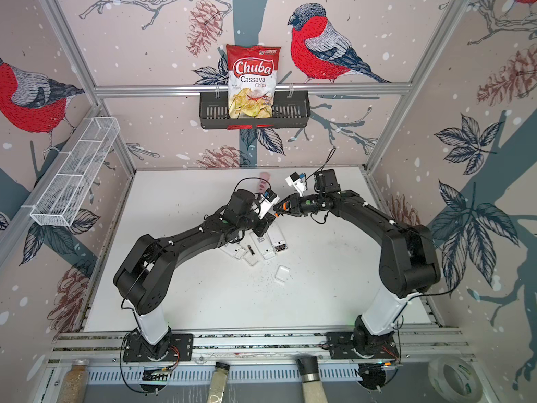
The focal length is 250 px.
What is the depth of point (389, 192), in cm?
112.0
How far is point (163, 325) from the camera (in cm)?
62.7
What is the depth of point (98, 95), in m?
0.947
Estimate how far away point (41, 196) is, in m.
0.668
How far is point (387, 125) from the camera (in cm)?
108.2
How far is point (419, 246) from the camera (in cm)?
49.5
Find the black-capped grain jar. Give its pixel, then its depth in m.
(306, 363), 0.681 m
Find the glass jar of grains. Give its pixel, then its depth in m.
(75, 382), 0.658 m
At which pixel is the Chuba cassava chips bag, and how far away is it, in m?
(252, 71), 0.841 m
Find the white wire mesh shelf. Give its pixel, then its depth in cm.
(59, 201), 72.0 cm
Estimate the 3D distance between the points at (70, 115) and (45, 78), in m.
0.127
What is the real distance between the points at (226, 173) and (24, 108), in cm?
79.7
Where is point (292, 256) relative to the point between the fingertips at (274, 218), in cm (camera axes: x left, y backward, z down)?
-7.6, -7.1, 15.1
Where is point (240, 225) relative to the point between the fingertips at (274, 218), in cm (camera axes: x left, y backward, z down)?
12.1, 13.9, 0.3
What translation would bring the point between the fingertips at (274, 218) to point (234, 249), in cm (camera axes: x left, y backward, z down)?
14.0, -8.2, 12.5
